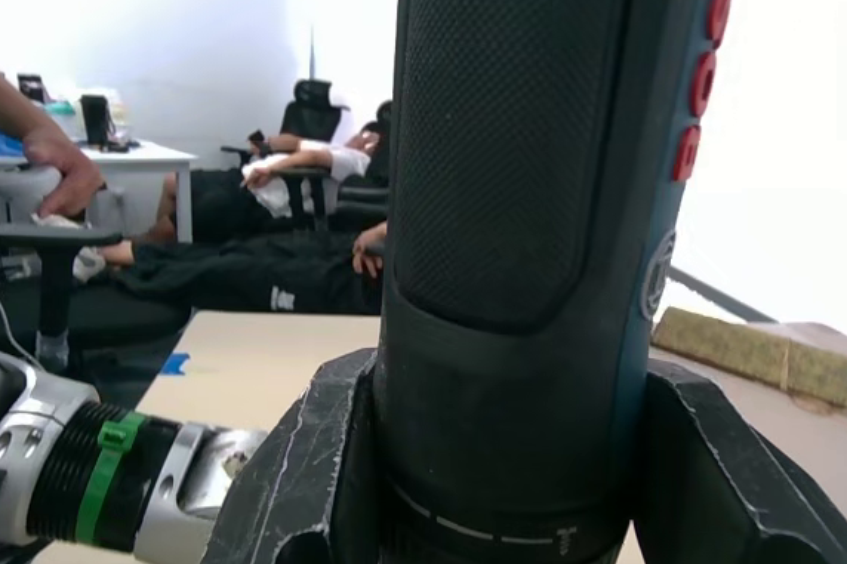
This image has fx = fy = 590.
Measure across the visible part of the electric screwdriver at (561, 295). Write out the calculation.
Real size ≈ 3.2 cm
Endpoints: (386, 285), (658, 302)
Size in pixels = √((658 - 386)² + (302 - 285)²) = 273 px
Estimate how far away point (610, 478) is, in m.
0.074
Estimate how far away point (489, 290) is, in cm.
6.2
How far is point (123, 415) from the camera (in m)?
0.250
